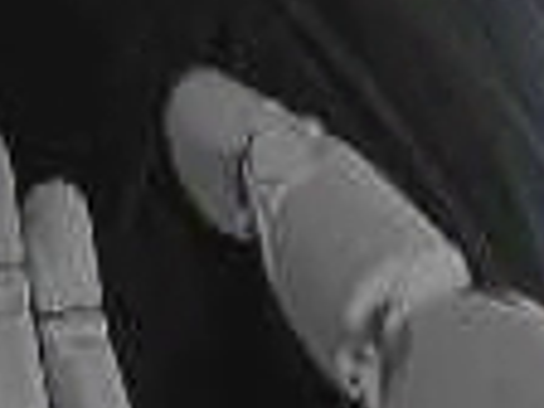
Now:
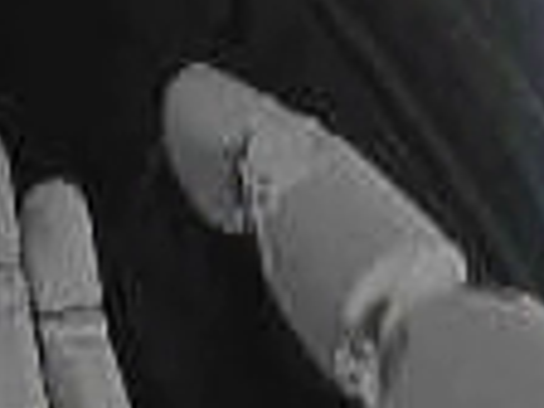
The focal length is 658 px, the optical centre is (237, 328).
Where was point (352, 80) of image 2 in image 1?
[339, 98]
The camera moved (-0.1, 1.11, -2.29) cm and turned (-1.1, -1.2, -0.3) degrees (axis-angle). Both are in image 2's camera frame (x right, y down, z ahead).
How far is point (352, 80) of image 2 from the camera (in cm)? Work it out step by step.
Match in image 1: (339, 98)
Lens distortion: too large to triangulate
Depth by eye ≈ 109.2 cm
